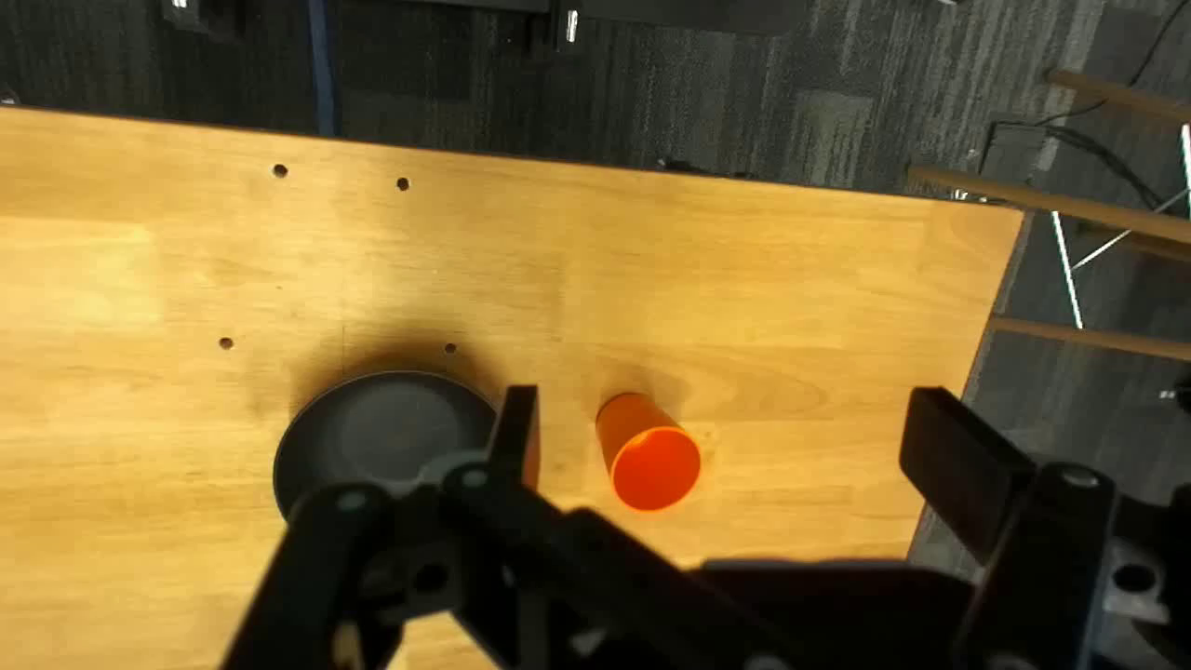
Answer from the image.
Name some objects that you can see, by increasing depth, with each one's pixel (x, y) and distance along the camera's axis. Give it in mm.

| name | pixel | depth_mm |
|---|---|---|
| black bowl | [383, 429] | 551 |
| orange cup | [651, 462] | 601 |

